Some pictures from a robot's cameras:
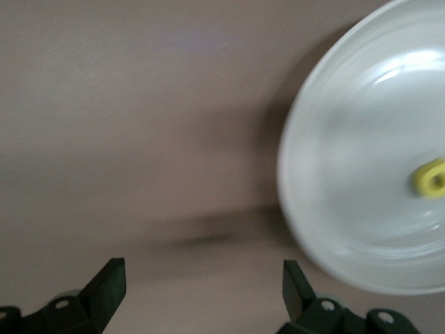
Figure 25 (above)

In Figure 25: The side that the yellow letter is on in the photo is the right.
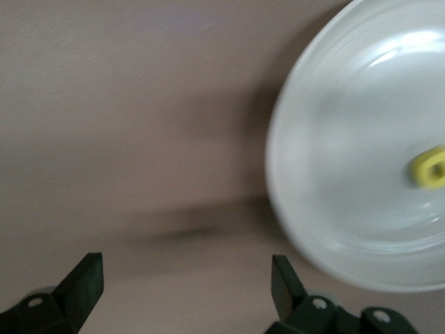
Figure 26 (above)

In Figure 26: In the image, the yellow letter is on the right.
